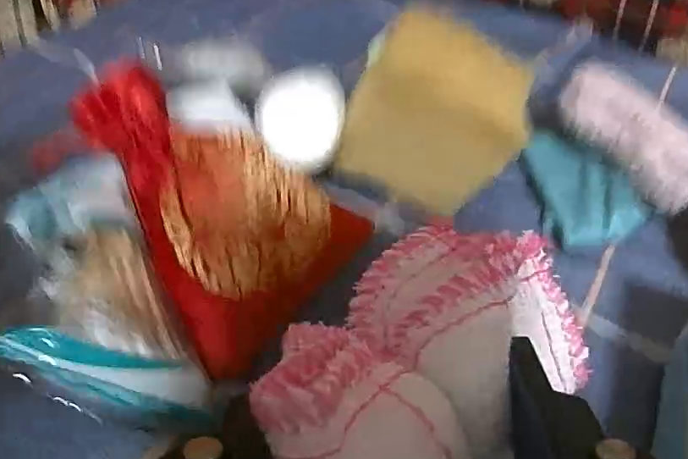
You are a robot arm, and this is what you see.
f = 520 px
Left or right: which way does the yellow sponge travel to reach the teal cloth located at (586, 193) in this shot?
Right
For moving the yellow sponge to the teal cloth located at (586, 193), state the direction in the image: up or down.
Down
Would a finger opening of 2 inches be wide enough for the yellow sponge? Reply YES or NO.
NO
